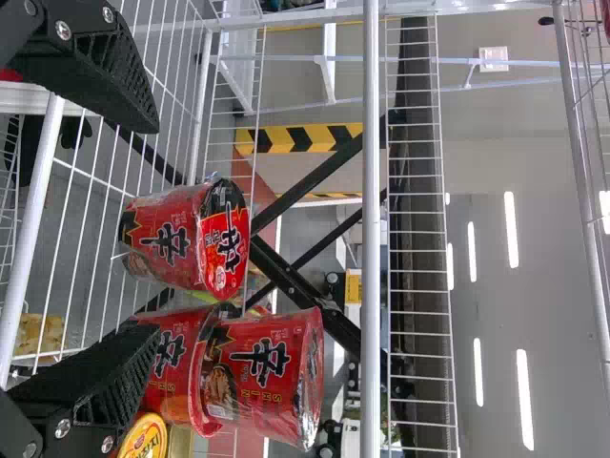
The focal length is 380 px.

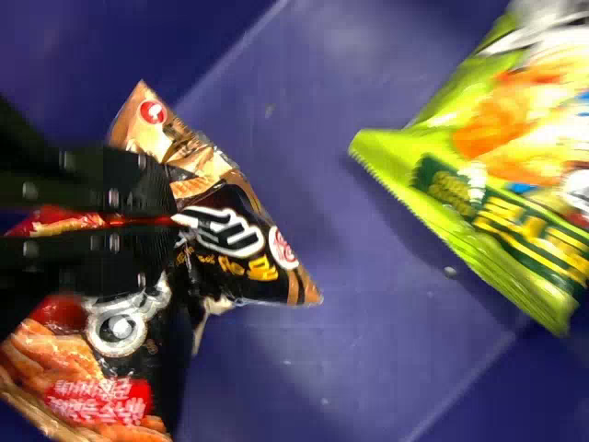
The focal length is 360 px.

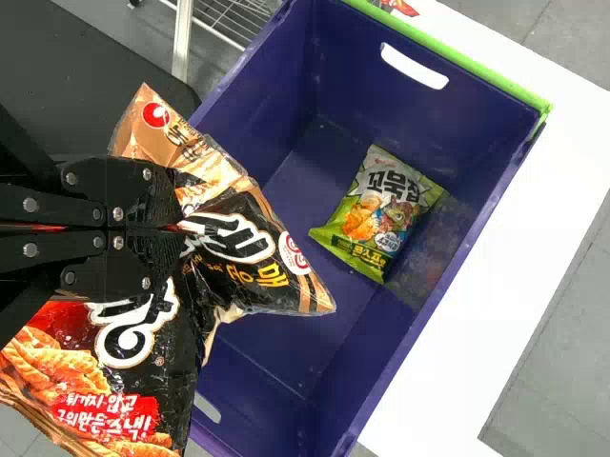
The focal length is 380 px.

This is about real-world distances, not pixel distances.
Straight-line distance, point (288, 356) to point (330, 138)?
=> 0.24m
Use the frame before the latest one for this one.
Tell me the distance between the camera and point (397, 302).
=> 0.25m
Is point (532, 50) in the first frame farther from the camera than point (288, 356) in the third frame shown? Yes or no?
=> Yes
